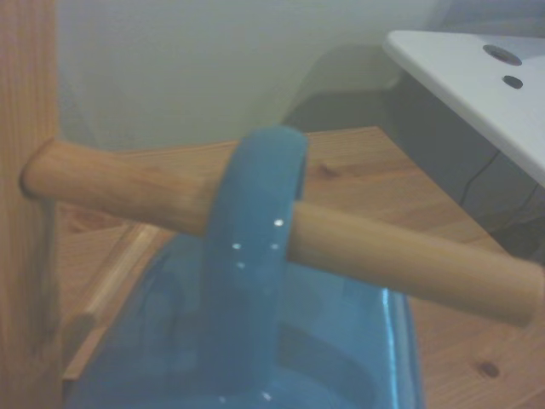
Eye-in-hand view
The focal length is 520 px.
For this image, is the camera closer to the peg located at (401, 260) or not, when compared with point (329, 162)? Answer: yes
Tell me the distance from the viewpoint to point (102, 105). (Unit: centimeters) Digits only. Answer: 71.0
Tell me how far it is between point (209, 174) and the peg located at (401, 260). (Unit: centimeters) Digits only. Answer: 37.7
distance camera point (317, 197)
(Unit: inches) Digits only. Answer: 18.3
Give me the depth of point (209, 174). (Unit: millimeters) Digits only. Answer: 447
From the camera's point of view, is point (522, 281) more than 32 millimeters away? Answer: yes
